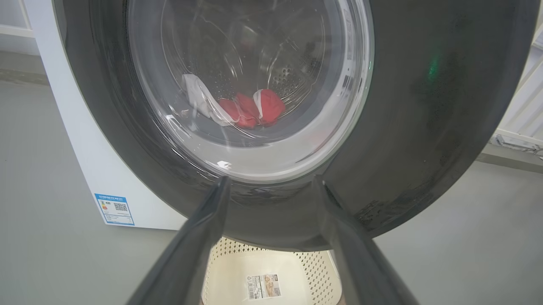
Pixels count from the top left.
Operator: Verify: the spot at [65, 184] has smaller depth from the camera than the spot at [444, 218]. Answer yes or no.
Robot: Yes.
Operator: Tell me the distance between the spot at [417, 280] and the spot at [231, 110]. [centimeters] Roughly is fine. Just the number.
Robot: 70
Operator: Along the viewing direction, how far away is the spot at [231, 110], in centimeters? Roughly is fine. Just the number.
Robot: 42
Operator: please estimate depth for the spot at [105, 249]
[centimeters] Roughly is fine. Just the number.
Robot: 48
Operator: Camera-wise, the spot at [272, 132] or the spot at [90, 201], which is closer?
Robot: spot at [272, 132]
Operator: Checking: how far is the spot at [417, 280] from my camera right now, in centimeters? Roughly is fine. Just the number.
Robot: 57
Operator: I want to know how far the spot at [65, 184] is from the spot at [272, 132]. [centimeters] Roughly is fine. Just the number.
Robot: 65
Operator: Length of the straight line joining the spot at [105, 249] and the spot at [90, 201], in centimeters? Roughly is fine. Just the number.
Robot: 17
